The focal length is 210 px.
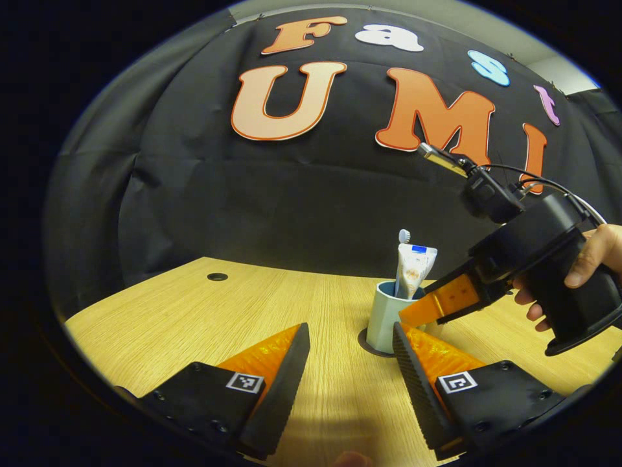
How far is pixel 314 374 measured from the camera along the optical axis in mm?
210

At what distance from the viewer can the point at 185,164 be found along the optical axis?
1.884 ft

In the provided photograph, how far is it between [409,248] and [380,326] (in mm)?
135

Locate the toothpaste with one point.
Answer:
(413, 271)

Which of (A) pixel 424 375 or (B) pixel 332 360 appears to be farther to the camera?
(B) pixel 332 360

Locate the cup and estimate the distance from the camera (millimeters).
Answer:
(387, 316), 248 millimeters

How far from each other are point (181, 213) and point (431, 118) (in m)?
0.861

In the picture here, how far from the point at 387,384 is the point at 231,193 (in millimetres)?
623

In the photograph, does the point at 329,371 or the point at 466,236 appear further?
the point at 466,236

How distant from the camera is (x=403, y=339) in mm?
106

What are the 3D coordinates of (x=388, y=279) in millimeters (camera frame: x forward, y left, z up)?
(549, -218, -152)

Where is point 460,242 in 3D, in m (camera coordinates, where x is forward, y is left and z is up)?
(0.490, -0.433, -0.027)

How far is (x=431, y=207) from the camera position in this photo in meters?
0.481

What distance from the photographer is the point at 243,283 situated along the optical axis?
50.1 cm

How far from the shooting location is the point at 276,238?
1.971 ft

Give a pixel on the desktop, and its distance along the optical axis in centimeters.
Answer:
(195,312), 33.0 centimeters

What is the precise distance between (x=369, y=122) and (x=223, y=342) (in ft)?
2.074

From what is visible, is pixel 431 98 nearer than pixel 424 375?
No

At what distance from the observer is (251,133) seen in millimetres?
513

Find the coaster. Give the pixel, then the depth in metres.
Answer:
(368, 344), 0.277 metres

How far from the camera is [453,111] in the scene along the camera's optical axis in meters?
0.406
